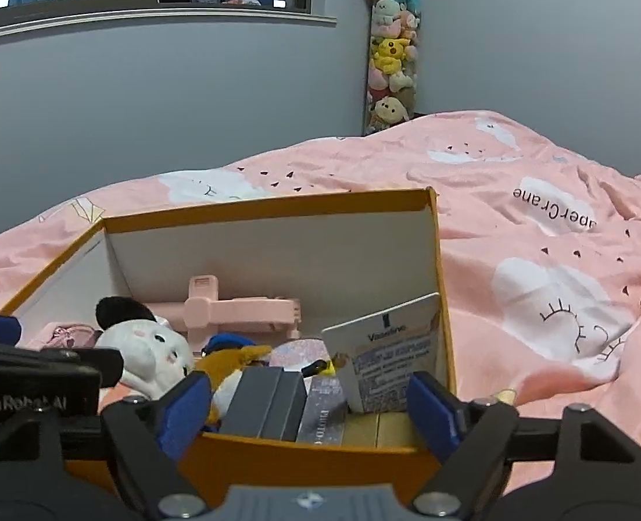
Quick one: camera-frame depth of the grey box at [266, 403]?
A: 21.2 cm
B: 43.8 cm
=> A: 21.2 cm
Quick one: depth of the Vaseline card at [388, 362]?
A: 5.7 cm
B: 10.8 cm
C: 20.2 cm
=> C: 20.2 cm
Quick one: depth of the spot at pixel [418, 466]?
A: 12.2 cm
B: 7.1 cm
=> A: 12.2 cm
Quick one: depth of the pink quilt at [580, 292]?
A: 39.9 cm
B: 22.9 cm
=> A: 39.9 cm
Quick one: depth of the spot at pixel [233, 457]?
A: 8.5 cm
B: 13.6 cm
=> B: 13.6 cm
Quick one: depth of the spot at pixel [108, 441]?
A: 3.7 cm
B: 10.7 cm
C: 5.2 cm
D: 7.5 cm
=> D: 7.5 cm
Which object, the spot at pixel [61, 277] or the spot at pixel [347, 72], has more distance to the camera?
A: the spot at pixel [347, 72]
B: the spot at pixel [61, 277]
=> A: the spot at pixel [347, 72]
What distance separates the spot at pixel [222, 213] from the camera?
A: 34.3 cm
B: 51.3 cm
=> A: 34.3 cm
